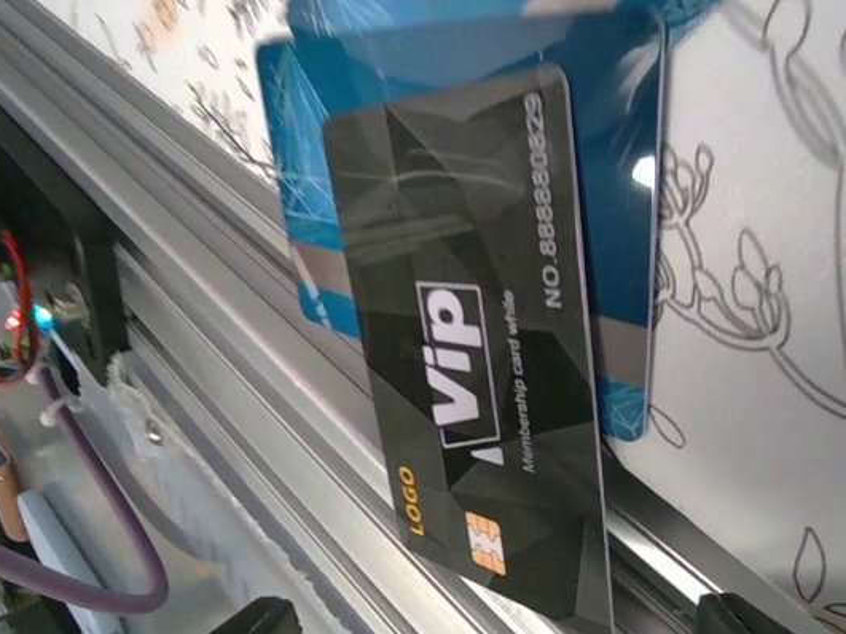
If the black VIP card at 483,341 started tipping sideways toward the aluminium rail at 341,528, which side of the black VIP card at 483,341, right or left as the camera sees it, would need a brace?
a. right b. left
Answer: b
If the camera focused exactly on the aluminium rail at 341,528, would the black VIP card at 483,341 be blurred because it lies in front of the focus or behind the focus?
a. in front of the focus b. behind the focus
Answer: a
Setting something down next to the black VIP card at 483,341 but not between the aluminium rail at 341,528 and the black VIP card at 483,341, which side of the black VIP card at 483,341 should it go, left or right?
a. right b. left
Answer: a
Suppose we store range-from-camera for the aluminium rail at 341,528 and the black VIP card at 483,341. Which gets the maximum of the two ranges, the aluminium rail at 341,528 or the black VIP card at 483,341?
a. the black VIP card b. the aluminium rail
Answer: b
